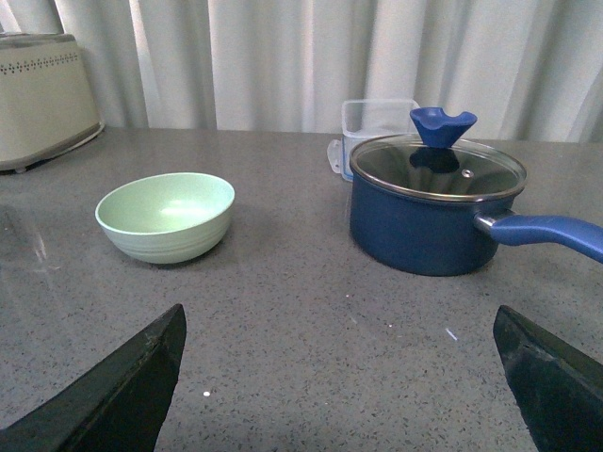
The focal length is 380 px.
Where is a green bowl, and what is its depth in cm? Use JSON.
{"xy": [164, 218], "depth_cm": 43.9}
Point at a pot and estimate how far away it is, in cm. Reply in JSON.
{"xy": [431, 214], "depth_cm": 32.9}
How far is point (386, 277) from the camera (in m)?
0.370
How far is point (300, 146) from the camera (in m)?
0.711
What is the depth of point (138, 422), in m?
0.076
